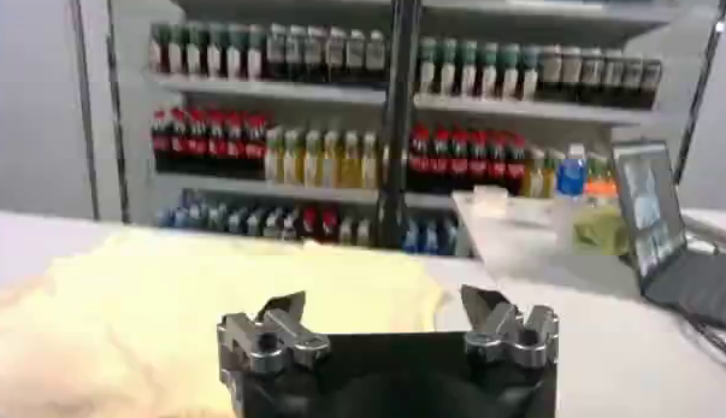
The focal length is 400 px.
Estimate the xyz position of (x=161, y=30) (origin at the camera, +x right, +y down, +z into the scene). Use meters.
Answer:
(-0.676, -0.598, 1.361)

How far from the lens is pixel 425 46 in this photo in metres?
1.35

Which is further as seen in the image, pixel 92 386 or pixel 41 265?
pixel 41 265

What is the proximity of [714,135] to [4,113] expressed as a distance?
3.49 m

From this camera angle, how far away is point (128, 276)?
46.4cm

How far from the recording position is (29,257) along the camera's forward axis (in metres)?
0.48

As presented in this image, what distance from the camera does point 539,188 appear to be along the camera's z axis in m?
1.08

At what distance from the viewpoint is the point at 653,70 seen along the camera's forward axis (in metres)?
1.34

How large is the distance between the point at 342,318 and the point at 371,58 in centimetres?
115.5

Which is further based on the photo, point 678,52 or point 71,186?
point 71,186

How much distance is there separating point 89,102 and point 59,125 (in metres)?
0.22

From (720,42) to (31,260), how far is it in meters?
2.32

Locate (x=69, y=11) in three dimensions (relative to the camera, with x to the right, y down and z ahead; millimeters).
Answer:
(-1412, -948, 1960)

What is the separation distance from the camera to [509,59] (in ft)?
4.46

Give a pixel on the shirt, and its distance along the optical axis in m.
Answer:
(166,311), 0.409 m

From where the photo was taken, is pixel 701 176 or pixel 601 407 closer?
pixel 601 407

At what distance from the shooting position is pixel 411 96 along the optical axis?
1.32 metres

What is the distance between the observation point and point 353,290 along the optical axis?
0.48 m
